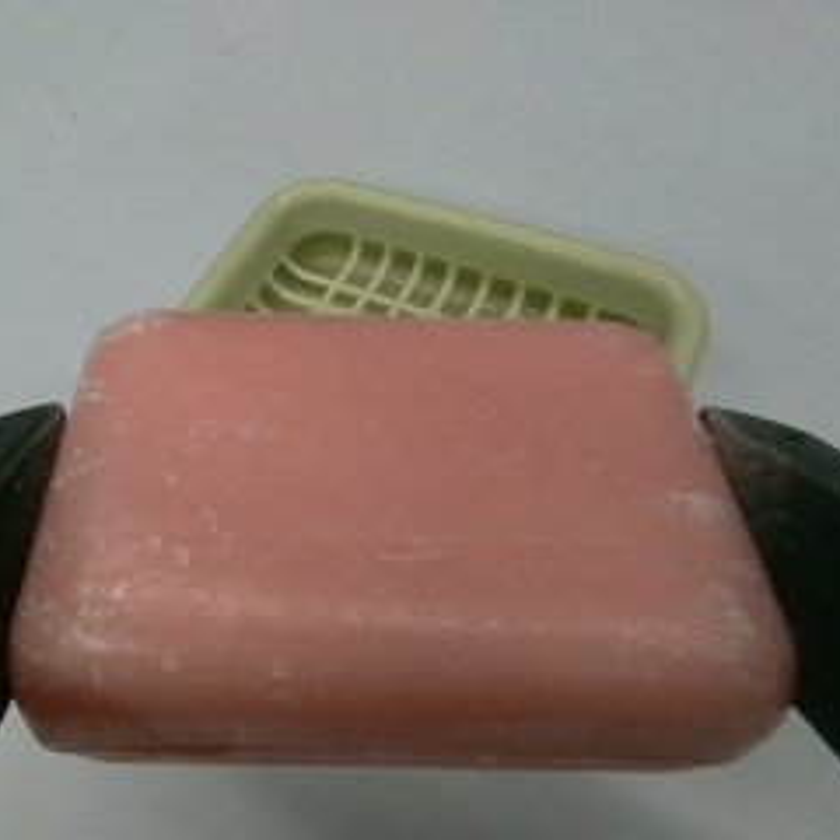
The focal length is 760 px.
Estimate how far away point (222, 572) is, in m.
0.072
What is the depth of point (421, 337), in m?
0.096
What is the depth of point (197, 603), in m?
0.070
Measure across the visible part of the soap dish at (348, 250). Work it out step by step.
Real size ≈ 12.0 cm
Edges: (235, 240), (706, 308)
Size in the image = √((706 - 235)² + (308 - 240)²) = 476 px
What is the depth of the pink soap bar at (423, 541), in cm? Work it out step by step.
Real size ≈ 7.2 cm
Edges: (39, 533), (749, 548)
Size in the image = √((749 - 39)² + (548 - 533)²) = 710 px
Depth = focal length × real size / size in the image = 760 × 7.2 / 710 = 7.7 cm
